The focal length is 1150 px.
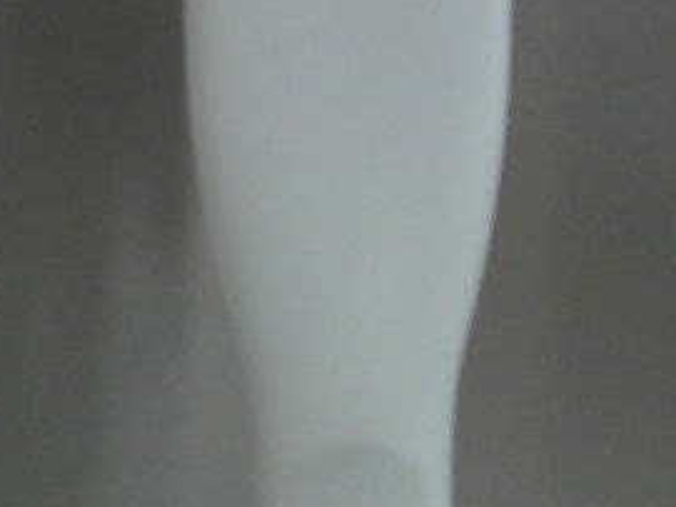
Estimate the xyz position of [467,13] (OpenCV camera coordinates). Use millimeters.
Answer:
(12, -22, 105)

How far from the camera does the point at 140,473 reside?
27.5 cm

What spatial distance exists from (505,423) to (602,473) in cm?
2.9

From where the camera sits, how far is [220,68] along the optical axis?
0.106 metres

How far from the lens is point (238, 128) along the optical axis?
106mm

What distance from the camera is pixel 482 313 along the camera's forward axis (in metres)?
0.283

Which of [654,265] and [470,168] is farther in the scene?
[654,265]

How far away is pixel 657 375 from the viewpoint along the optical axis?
29.5 centimetres

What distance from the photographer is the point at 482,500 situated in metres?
0.293

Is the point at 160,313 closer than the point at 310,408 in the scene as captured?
No

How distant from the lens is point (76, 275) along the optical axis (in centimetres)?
26.2

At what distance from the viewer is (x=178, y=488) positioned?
277mm

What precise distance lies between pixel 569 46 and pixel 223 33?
183 millimetres

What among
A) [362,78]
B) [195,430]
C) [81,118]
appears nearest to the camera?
[362,78]

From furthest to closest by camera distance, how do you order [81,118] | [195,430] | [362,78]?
[195,430] → [81,118] → [362,78]

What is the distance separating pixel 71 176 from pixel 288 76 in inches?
6.45

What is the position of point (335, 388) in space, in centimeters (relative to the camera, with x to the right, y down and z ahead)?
(0.0, 1.2, 10.9)

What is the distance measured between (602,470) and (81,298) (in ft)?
0.442

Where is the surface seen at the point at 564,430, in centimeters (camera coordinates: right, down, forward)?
(5.5, 4.2, 29.4)

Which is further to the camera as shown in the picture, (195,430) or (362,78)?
(195,430)

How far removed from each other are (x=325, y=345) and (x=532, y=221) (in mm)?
180

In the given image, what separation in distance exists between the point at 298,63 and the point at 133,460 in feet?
0.619

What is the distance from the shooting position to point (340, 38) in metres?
0.101
